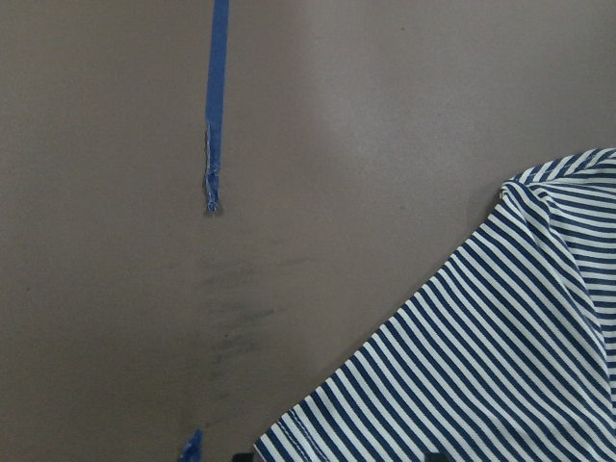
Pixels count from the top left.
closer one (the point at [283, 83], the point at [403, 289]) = point at [403, 289]
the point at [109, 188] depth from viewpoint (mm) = 237
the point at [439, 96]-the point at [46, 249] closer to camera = point at [46, 249]
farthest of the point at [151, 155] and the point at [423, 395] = point at [151, 155]
